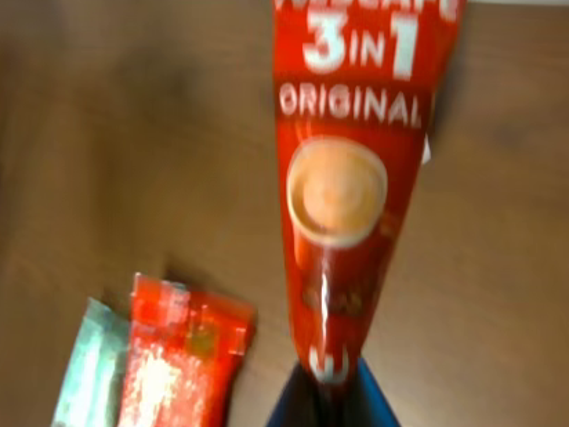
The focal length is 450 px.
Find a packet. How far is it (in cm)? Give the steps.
Location: (191, 325)
Opposite edges: (126, 375), (228, 388)
Size in the image = √((228 - 126)² + (388 - 375)²) = 103 px
Physical size ≈ 9.2 cm
Distance = focal length × physical size / size in the image = 450 × 9.2 / 103 = 40.2 cm
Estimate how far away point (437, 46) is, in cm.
6.6
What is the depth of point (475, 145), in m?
0.336
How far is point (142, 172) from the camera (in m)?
0.458
